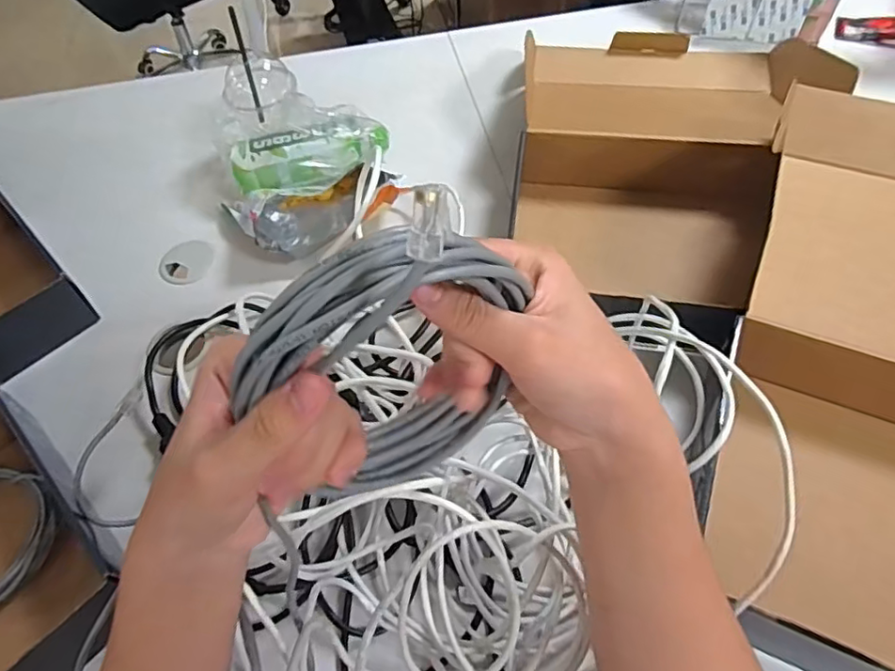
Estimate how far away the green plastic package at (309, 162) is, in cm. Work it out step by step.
Opposite edges: (231, 175), (389, 143)
True size ≈ 20.0 cm
Size in pixels = √((389 − 231)² + (175 − 143)²) = 161 px
Focal length ≈ 590 px
Depth = focal length × true size / size in pixels = 590 × 20.0 / 161 = 73.3 cm
